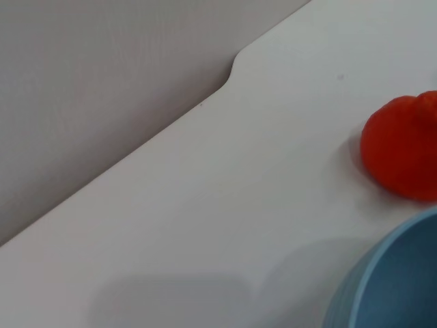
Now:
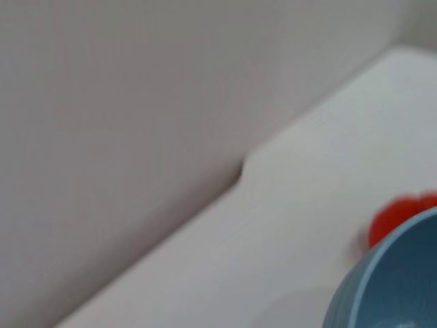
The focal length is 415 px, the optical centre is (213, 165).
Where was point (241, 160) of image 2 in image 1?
[231, 61]
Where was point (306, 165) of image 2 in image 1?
[302, 65]
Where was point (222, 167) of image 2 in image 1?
[210, 65]
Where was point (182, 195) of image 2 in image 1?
[165, 95]
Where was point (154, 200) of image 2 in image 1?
[133, 99]
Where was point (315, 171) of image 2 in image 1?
[311, 72]
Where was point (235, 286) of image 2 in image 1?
[218, 189]
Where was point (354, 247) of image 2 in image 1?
[345, 151]
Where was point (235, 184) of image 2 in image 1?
[225, 86]
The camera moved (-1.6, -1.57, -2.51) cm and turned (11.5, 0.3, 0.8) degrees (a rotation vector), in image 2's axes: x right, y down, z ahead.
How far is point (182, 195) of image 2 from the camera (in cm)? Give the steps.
Same point in image 1: (165, 95)
Lens distortion: small
With the camera's turn undone = (165, 95) rotated by (-11.5, -0.3, -0.8) degrees = (163, 180)
Shift in x = 163 − 182 = -19 px
Pixels from centre = 163 − 213 = -50 px
Depth = (focal length × move right − pixels from centre × move ahead) ÷ shift = (415 × (-1.6) − (-50) × (-2.51)) ÷ (-19) = (-664 − 125.5) ÷ (-19) = -789.5 ÷ (-19) = 41.6 cm
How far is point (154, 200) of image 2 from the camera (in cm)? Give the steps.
Same point in image 1: (133, 99)
Lens distortion: small
With the camera's turn undone = (133, 99) rotated by (-11.5, -0.3, -0.8) degrees = (131, 184)
Shift in x = 131 − 154 = -23 px
Pixels from centre = 131 − 213 = -82 px
Depth = (focal length × move right − pixels from centre × move ahead) ÷ shift = (415 × (-1.6) − (-82) × (-2.51)) ÷ (-23) = (-664 − 205.82) ÷ (-23) = -869.82 ÷ (-23) = 37.8 cm
